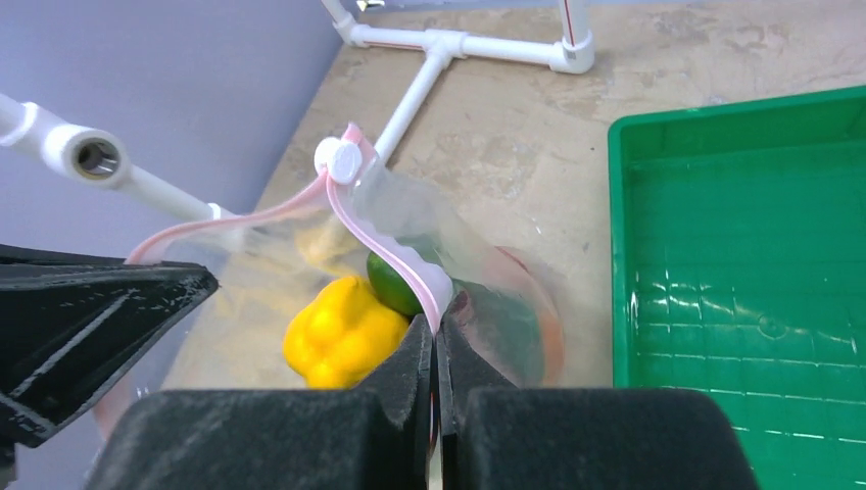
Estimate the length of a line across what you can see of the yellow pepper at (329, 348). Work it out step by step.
Real size ≈ 5.6 cm
Edges: (302, 376), (377, 301)
Size in the image = √((377 − 302)² + (376 − 301)²) = 106 px
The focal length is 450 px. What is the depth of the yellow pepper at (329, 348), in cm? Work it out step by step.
Distance = focal length × real size / size in the image = 450 × 5.6 / 106 = 23.8 cm
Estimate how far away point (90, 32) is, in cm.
46.9
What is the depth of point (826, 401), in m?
0.330
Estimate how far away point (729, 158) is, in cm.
42.6
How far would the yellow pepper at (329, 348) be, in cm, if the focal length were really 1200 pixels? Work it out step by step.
Distance = focal length × real size / size in the image = 1200 × 5.6 / 106 = 63.4 cm
